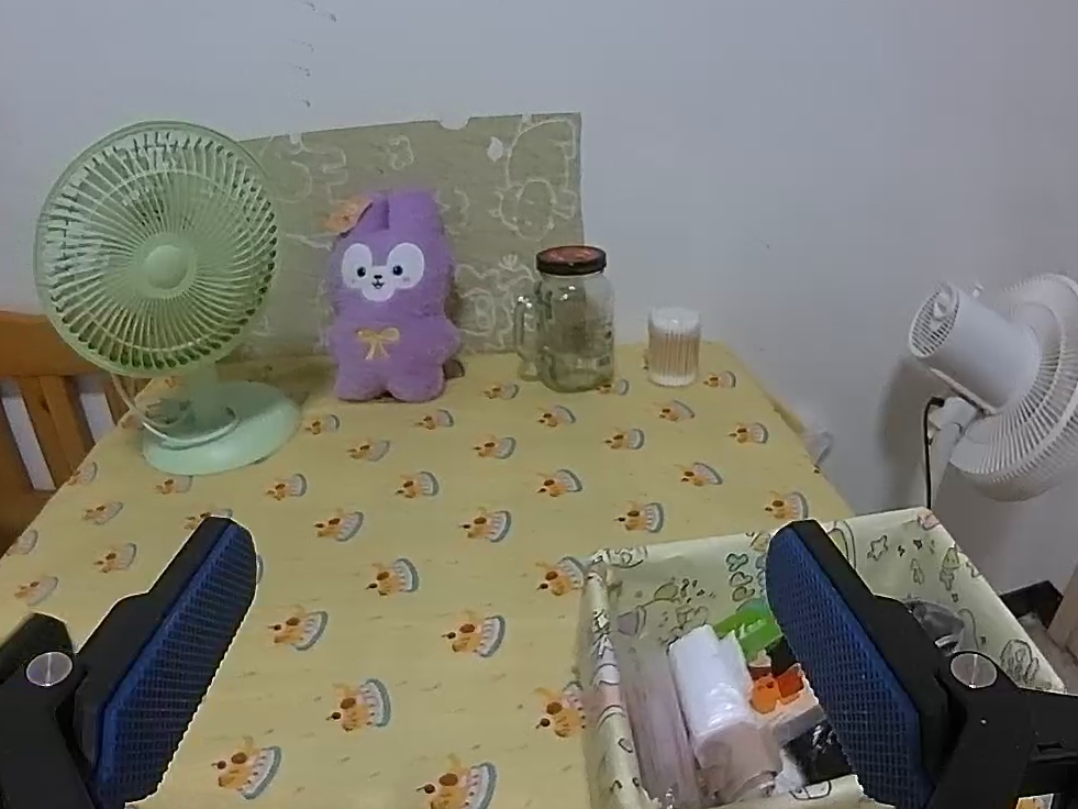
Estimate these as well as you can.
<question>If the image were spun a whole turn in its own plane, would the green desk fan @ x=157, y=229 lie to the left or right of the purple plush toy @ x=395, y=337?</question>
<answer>left</answer>
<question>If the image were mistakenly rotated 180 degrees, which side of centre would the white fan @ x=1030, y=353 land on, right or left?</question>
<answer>left</answer>
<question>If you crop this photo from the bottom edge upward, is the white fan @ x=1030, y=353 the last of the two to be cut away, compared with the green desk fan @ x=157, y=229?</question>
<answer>no</answer>
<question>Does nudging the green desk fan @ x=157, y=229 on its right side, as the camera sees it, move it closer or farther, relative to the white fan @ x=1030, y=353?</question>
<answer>farther</answer>
